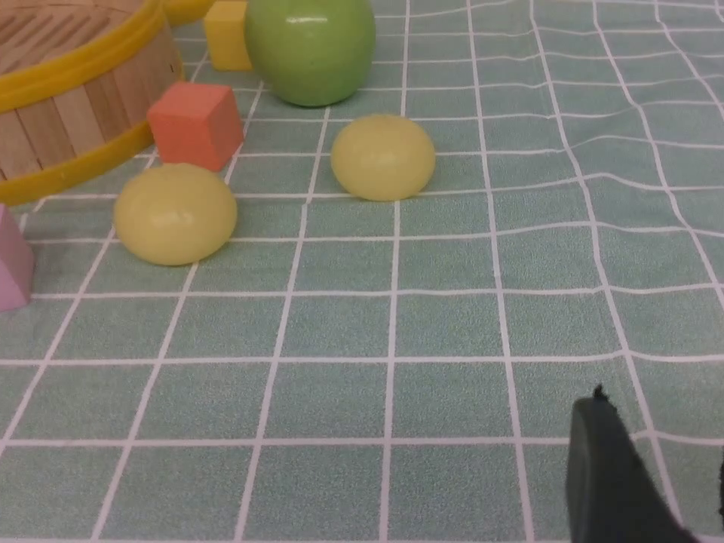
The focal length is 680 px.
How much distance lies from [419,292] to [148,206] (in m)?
0.13

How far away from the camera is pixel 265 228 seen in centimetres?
33.8

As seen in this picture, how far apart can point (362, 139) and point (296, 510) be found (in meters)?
0.19

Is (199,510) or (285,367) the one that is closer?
(199,510)

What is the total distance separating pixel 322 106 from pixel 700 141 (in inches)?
8.76

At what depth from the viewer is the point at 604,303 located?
260mm

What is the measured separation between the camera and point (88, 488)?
0.772 ft

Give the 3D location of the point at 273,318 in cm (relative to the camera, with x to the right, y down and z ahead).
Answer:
(-3.7, 2.0, 28.6)

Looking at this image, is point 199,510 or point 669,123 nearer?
point 199,510

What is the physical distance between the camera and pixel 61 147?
1.247 ft

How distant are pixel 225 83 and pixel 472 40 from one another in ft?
0.57

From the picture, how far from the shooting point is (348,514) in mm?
210

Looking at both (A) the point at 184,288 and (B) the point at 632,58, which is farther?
(B) the point at 632,58

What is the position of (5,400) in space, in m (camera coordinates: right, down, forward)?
(-0.137, 0.050, 0.274)

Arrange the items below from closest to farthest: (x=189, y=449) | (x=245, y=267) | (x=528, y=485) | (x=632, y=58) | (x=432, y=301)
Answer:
(x=528, y=485), (x=189, y=449), (x=432, y=301), (x=245, y=267), (x=632, y=58)

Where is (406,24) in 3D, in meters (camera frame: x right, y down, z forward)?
(0.033, -0.185, 0.516)

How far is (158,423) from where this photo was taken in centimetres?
25.2

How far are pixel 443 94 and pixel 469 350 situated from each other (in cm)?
21.5

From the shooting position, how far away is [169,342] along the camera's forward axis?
28.5 centimetres

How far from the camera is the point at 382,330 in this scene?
0.884 ft

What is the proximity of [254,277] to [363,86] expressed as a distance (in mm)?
191

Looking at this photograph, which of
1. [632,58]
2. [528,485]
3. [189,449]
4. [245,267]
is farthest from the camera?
[632,58]

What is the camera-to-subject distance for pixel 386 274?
0.971 ft
